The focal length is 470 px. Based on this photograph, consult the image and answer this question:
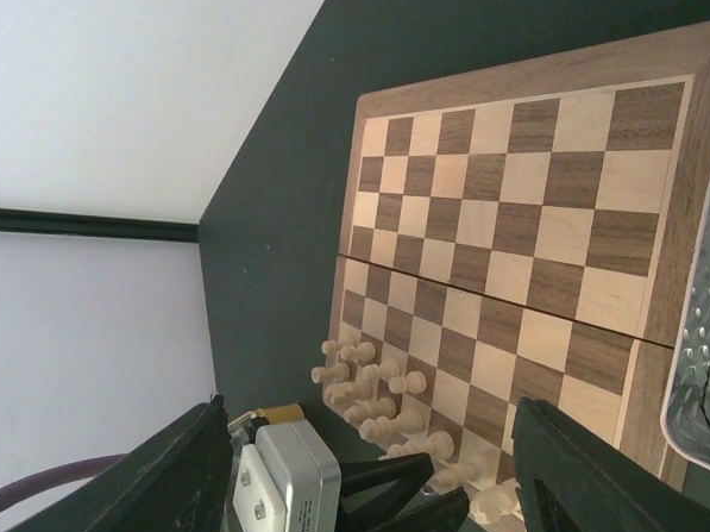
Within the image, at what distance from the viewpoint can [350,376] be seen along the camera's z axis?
40.6 centimetres

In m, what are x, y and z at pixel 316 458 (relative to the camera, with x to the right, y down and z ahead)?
(-0.015, 0.078, 0.188)

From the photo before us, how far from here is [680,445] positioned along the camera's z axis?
7.09 inches

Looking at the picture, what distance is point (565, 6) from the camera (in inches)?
10.84

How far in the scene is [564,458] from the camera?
71 millimetres

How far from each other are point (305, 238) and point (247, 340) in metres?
0.216

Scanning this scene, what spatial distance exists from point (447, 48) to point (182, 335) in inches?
27.41

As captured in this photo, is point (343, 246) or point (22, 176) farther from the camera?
point (22, 176)

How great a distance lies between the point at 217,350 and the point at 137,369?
14.5 centimetres

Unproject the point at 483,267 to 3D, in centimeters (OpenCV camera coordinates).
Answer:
(8.0, 0.1, 28.9)

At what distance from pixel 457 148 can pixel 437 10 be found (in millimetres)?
138

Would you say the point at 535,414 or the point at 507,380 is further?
the point at 507,380

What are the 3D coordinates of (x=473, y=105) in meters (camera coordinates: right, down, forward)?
(0.078, -0.105, 0.301)

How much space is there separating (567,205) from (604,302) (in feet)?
0.178

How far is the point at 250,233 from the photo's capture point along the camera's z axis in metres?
0.672

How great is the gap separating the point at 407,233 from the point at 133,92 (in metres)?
0.480

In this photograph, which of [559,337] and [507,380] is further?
[507,380]

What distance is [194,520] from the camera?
0.262ft

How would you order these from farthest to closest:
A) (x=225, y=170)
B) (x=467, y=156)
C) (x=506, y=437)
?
1. (x=225, y=170)
2. (x=467, y=156)
3. (x=506, y=437)

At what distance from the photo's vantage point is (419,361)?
13.22 inches

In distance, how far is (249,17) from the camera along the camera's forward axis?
1.831 ft

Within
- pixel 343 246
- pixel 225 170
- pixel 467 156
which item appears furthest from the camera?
pixel 225 170

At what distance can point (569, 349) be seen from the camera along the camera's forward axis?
242 millimetres
